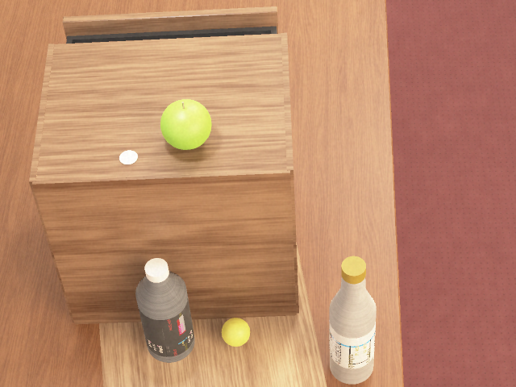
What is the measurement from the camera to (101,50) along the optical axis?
5.213 feet

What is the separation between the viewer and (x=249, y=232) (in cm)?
152.5

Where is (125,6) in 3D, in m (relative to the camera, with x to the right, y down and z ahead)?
(-0.237, -0.334, 2.112)

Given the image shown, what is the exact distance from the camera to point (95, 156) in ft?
4.815

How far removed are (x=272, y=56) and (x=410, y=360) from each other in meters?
1.060

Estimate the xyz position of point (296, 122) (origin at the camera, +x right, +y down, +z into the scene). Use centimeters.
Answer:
(6.2, -11.4, 191.2)

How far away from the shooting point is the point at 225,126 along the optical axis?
4.883 ft

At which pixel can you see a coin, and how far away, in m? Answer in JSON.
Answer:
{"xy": [128, 157], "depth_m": 1.461}

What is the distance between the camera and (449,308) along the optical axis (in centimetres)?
251.3

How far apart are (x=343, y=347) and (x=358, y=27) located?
0.712 meters

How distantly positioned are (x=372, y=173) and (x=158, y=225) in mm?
452

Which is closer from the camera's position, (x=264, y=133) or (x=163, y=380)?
(x=264, y=133)

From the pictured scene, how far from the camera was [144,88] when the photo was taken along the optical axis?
1.539 metres

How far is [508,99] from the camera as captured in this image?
2892 mm

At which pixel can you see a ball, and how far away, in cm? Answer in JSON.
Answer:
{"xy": [235, 331], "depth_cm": 161.8}

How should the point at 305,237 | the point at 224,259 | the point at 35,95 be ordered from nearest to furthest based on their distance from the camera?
the point at 224,259 < the point at 305,237 < the point at 35,95

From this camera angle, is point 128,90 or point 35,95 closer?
point 128,90

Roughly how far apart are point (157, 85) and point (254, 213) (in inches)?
8.41

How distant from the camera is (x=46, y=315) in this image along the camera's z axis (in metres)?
1.695
